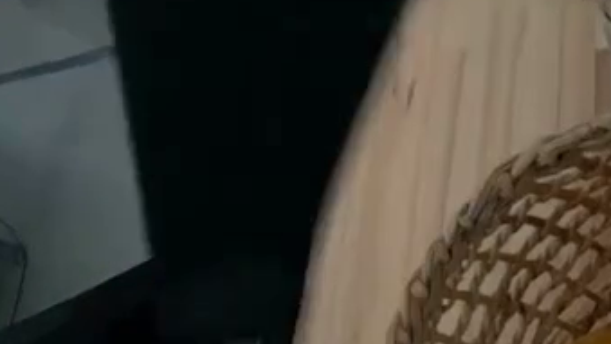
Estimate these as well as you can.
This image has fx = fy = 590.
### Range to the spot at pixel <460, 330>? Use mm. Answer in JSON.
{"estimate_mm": 271}

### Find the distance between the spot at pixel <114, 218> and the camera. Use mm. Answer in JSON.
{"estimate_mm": 2297}

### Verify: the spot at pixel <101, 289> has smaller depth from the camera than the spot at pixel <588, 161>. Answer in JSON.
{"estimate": true}

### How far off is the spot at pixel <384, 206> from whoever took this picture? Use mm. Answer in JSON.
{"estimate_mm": 507}

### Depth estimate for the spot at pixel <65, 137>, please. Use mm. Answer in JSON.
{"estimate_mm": 2768}

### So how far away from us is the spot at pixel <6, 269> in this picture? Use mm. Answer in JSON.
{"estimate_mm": 2559}

